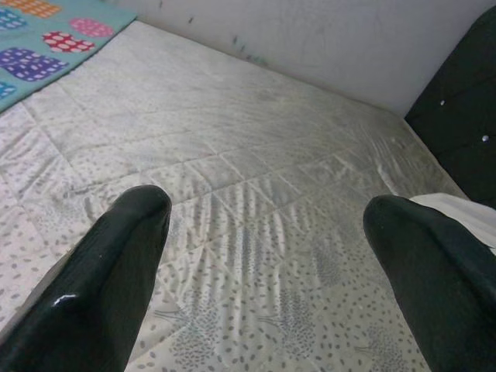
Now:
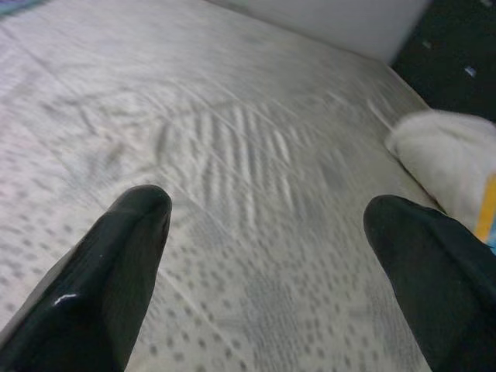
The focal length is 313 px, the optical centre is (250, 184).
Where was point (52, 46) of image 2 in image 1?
[70, 125]
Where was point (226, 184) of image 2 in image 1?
[217, 284]
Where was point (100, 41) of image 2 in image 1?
[115, 114]
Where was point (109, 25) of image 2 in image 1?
[127, 93]
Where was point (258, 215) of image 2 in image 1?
[244, 322]
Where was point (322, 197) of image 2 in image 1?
[313, 295]
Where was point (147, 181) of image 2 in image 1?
hidden
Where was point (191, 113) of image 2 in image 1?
[193, 197]
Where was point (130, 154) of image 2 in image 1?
hidden
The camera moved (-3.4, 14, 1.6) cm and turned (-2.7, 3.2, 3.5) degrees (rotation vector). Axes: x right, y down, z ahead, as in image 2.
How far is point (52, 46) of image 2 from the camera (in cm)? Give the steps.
Match in image 1: (70, 125)
Lens distortion: small
Corrected for the turn = (70, 125) rotated by (2.7, -3.2, -3.5) degrees = (40, 119)
Shift in y = 119 - 46 = 73 px
Pixels from centre = 119 - 184 = -65 px
Depth = (focal length * move down - pixels from centre * move ahead) / shift = (313 * 14 - (-65) * 1.6) / 73 = (4382 - (-104)) / 73 = 4486 / 73 = 61.5 cm
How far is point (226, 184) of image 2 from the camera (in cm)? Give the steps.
Match in image 1: (217, 284)
Lens distortion: small
Corrected for the turn = (217, 284) rotated by (2.7, -3.2, -3.5) degrees = (205, 271)
Shift in y = 271 - 184 = 87 px
Pixels from centre = 271 - 184 = 87 px
Depth = (focal length * move down - pixels from centre * move ahead) / shift = (313 * 14 - 87 * 1.6) / 87 = (4382 - 139.2) / 87 = 4242.8 / 87 = 48.8 cm
